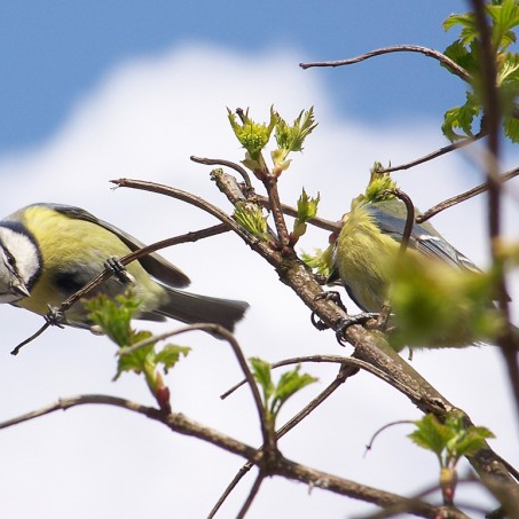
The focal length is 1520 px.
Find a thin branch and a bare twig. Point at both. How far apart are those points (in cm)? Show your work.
Thin branch: at (109, 273), depth ≈ 63.7 cm
Bare twig: at (322, 360), depth ≈ 54.0 cm
Difference across the image ≈ 8.7 cm
Depth difference = 63.7 - 54.0 = 9.7 cm
Straight-line distance = √(difference across the image² + depth difference²) = √(8.7² + 9.7²) = 13.0 cm
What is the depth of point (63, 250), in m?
0.94
